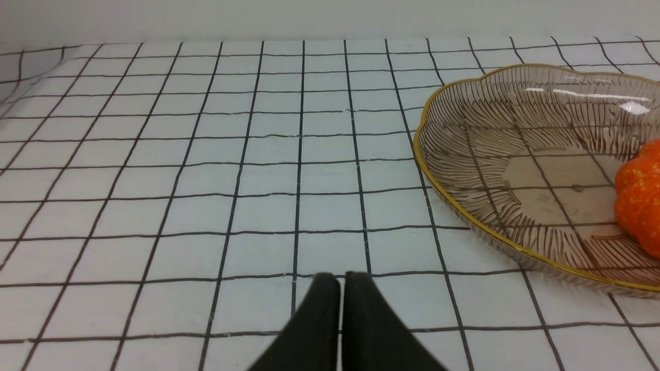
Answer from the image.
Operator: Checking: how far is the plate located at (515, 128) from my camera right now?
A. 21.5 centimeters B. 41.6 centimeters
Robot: B.
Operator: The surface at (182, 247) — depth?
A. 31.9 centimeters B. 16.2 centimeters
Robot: A.
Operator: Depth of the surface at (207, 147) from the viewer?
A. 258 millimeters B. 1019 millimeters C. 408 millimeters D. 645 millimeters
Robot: C.
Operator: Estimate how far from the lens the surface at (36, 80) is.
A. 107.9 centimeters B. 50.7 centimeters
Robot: B.
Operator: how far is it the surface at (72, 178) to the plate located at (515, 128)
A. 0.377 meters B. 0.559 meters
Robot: A.
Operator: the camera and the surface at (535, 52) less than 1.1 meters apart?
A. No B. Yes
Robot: B.
